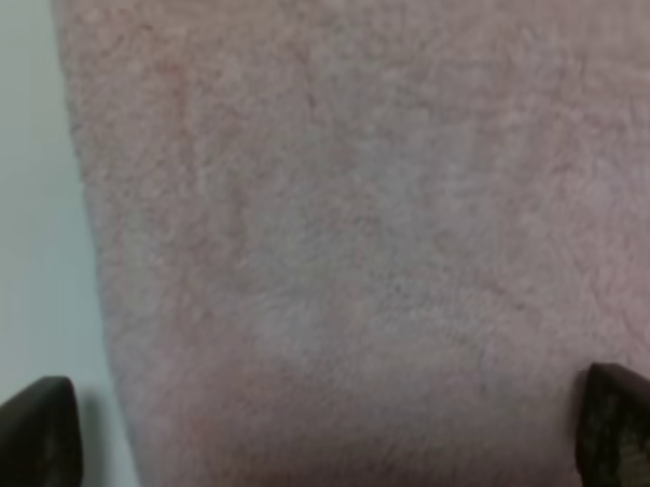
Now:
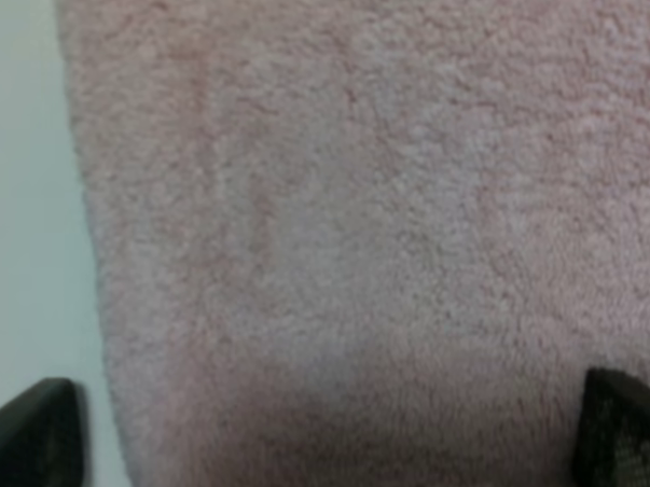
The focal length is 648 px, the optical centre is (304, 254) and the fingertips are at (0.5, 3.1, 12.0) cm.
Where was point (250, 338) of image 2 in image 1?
[229, 313]
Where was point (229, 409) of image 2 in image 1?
[213, 374]
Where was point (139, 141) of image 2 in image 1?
[130, 144]
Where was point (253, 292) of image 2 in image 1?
[231, 272]
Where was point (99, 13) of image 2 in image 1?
[95, 34]
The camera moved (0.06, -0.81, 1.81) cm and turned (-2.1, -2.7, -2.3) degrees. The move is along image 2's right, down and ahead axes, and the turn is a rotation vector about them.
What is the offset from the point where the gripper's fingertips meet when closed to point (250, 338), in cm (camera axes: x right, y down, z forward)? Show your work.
In image 1: (229, 313)
Lens distortion: small
With the camera's turn undone = (229, 313) rotated by (2.1, 2.7, 2.3) degrees = (258, 286)
Parallax in y = 286 - 338 = -52 px
Pixels from centre = 286 - 254 = 32 px
Depth = (focal length × move down - pixels from centre × move ahead) / parallax = (648 × (-0.81) - 32 × 1.81) / (-52) = (-524.88 - 57.92) / (-52) = -582.8 / (-52) = 11.2 cm
Right of the camera = (x - centre x) × depth / focal length = (250 - 304) × 11.2 / 648 = -0.9 cm
Down from the camera = (y - centre y) × depth / focal length = (338 - 254) × 11.2 / 648 = 1.5 cm
Offset = (right, down, depth) - fingertips = (-0.9, 1.5, 11.2) - (0.5, 3.1, 12.0) = (-1.4, -1.6, -0.8) cm
Would closing now pinch that exact spot? maybe
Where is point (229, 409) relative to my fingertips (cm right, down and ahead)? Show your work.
In image 1: (213, 374)
Lens distortion: small
With the camera's turn undone = (213, 374) rotated by (2.1, 2.7, 2.3) degrees = (240, 346)
Parallax in y = 346 - 409 = -63 px
Pixels from centre = 346 - 254 = 92 px
Depth = (focal length × move down - pixels from centre × move ahead) / parallax = (648 × (-0.81) - 92 × 1.81) / (-63) = (-524.88 - 166.52) / (-63) = -691.4 / (-63) = 11.0 cm
Right of the camera = (x - centre x) × depth / focal length = (229 - 304) × 11.0 / 648 = -1.3 cm
Down from the camera = (y - centre y) × depth / focal length = (409 - 254) × 11.0 / 648 = 2.6 cm
Offset = (right, down, depth) - fingertips = (-1.3, 2.6, 11.0) - (0.5, 3.1, 12.0) = (-1.8, -0.5, -1.0) cm
Would closing now pinch that exact spot? yes
